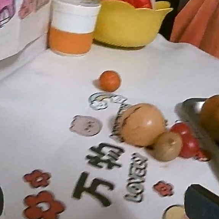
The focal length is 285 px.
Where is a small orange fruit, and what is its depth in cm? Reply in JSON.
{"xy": [109, 79], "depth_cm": 38.2}
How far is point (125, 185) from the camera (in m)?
0.24
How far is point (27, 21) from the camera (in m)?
0.38
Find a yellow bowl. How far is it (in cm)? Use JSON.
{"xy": [130, 22], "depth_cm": 51.2}
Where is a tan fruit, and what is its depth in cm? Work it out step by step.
Location: (143, 124)
Edge pixels: (124, 142), (156, 106)
Span in the image = √((156 - 124)² + (142 - 106)²) = 48 px
Actual span ≈ 4.9 cm
Depth = focal length · actual span / span in the image = 285 · 4.9 / 48 = 29.1 cm
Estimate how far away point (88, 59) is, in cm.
49.1
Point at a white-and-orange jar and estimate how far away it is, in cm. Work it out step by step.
Location: (74, 24)
Edge pixels: (49, 19), (96, 24)
Span in the image = √((96 - 49)² + (24 - 19)²) = 47 px
Actual span ≈ 8.1 cm
Depth = focal length · actual span / span in the image = 285 · 8.1 / 47 = 49.1 cm
